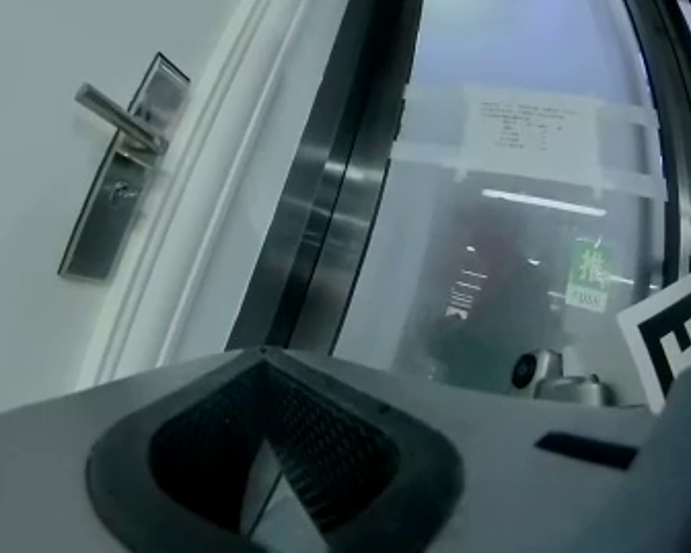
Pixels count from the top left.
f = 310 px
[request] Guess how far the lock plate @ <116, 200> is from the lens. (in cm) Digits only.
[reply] 31.6
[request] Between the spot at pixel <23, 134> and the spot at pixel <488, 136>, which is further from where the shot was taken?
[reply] spot at pixel <488, 136>
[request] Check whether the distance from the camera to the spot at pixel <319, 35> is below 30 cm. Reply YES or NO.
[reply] NO
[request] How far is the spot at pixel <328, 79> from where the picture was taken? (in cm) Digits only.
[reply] 68.0
